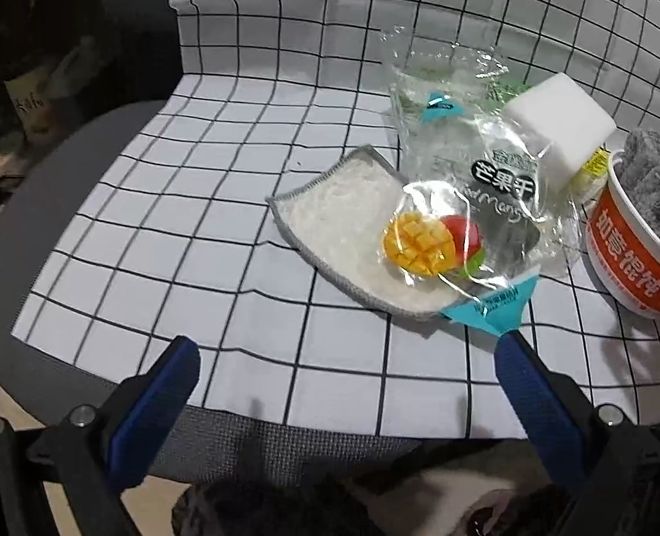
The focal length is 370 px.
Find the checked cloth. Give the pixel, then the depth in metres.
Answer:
(170, 207), 0.261 metres

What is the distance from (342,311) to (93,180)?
24.9cm

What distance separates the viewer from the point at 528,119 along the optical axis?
20.3 cm

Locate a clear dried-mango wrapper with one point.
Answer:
(460,207)

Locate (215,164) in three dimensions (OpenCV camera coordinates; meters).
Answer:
(-0.099, -0.088, 0.295)

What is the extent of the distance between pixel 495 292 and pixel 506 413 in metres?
0.068

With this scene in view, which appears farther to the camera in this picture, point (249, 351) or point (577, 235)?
point (577, 235)

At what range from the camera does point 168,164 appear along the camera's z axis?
29.3 cm

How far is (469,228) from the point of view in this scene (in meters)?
0.194

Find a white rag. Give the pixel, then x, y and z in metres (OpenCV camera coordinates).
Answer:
[341, 218], at (0.008, -0.034, 0.246)

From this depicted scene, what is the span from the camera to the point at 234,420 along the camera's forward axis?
0.570 feet

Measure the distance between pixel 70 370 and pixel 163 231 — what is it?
12.0 cm

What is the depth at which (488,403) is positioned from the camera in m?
0.174

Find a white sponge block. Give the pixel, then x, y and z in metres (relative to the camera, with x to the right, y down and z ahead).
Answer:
(561, 123), at (0.163, -0.099, 0.205)

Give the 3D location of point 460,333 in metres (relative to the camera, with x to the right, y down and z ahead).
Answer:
(0.074, 0.039, 0.199)

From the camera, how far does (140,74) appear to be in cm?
37.4

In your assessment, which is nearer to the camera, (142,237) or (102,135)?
(142,237)

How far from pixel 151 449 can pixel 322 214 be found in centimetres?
19.2

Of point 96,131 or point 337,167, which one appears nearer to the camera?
point 337,167

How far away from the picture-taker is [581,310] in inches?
8.31

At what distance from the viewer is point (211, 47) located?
1.112 ft
